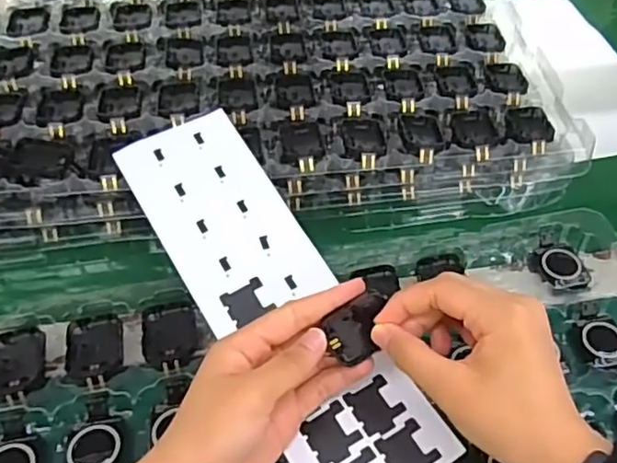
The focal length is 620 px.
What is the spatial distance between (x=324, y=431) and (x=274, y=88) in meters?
0.291

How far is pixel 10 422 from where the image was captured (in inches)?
14.88

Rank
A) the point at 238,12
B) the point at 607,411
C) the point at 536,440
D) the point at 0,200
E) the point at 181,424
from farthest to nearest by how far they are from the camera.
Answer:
the point at 238,12
the point at 0,200
the point at 607,411
the point at 181,424
the point at 536,440

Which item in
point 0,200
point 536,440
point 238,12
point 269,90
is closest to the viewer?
point 536,440

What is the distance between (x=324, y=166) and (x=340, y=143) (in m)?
0.033

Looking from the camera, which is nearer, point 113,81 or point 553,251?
point 553,251

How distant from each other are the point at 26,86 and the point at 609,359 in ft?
1.621

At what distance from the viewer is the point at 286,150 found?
47.9 cm

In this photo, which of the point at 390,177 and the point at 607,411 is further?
the point at 390,177

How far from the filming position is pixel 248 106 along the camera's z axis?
1.674 feet

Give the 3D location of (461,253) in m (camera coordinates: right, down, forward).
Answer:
(0.109, 0.016, 0.435)

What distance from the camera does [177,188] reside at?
44.2 cm

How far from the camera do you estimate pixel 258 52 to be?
56.2 cm

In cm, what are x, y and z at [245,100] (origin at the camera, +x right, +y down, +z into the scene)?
(-5.1, -10.7, 51.5)

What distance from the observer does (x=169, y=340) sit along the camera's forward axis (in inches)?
15.98

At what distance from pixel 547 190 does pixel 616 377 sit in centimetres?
17.9

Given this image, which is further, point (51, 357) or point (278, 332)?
point (51, 357)

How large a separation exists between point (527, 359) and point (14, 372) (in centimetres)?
29.9

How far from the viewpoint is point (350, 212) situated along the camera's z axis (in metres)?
0.488

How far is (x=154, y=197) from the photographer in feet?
1.436

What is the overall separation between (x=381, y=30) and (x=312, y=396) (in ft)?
1.200

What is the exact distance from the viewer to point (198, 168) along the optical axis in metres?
0.451

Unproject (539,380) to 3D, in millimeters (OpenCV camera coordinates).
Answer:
(111, 72, 290)
